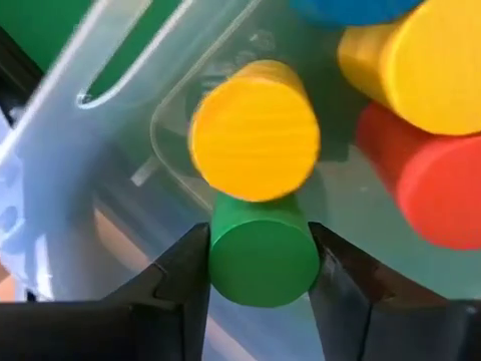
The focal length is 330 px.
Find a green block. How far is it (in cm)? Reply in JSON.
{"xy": [263, 252], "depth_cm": 8.6}
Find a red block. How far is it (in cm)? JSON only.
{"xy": [461, 191], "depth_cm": 6.6}
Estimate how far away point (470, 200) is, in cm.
6.7
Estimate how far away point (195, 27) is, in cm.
12.4
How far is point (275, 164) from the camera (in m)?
0.08
